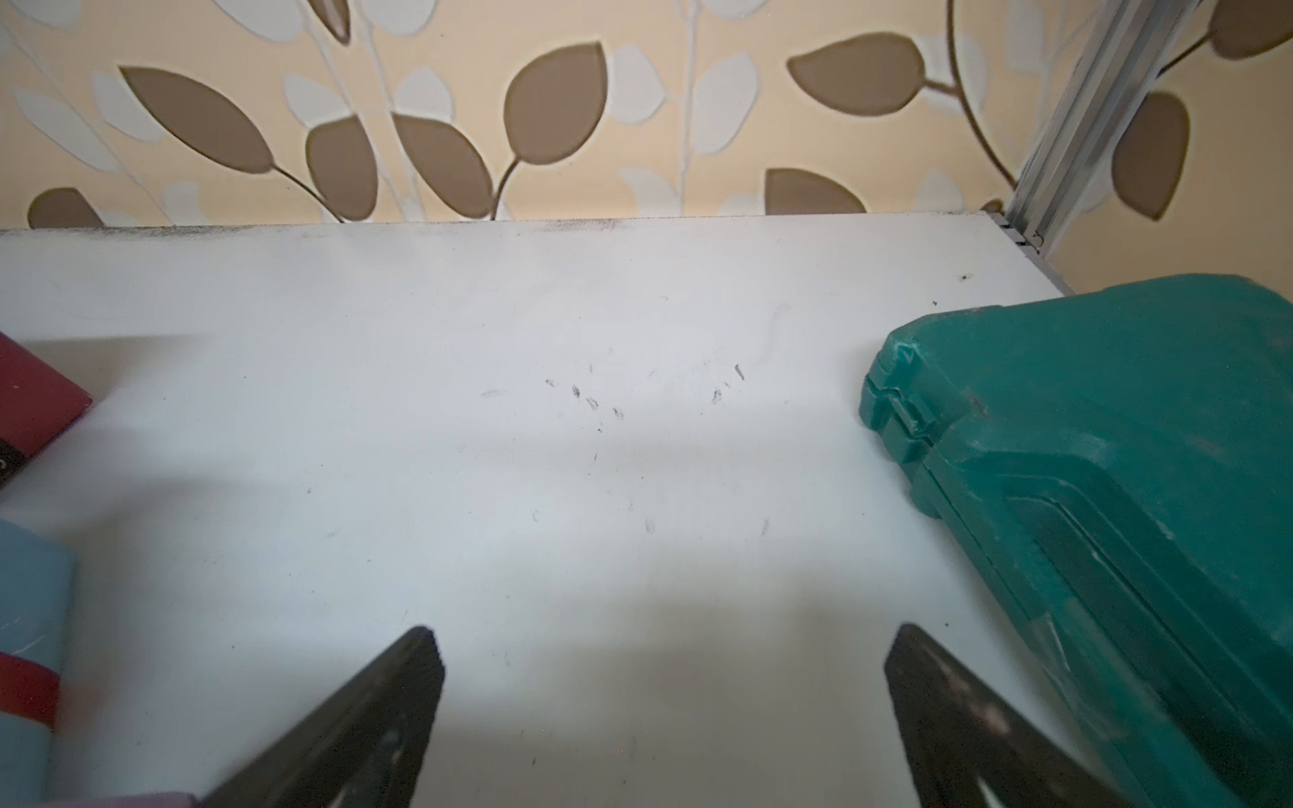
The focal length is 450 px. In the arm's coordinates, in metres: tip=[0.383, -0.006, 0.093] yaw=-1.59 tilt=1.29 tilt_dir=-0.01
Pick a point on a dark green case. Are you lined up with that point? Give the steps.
Dark green case: pixel (1120, 455)
Going straight down, the gripper lands at: (671, 756)
Error right in the picture ~ 0.163 m
Error up in the picture ~ 0.070 m
Picture right, in the arm's axes = (cos(yaw), sin(yaw)) = (cos(-1.59), sin(-1.59)) = (-0.019, -1.000)
Picture up, in the arm's axes = (-sin(yaw), cos(yaw)) = (1.000, -0.019)
Move = error right * picture right + error up * picture up = 0.163 * (-0.019, -1.000) + 0.070 * (1.000, -0.019) = (0.067, -0.164) m
Target = tip + move = (0.383, -0.006) + (0.067, -0.164) = (0.450, -0.170) m
Distance to move = sqrt(0.067**2 + (-0.164)**2) = 0.177 m
Lined up (within 0.02 m)? 0.177 >= 0.02, so no
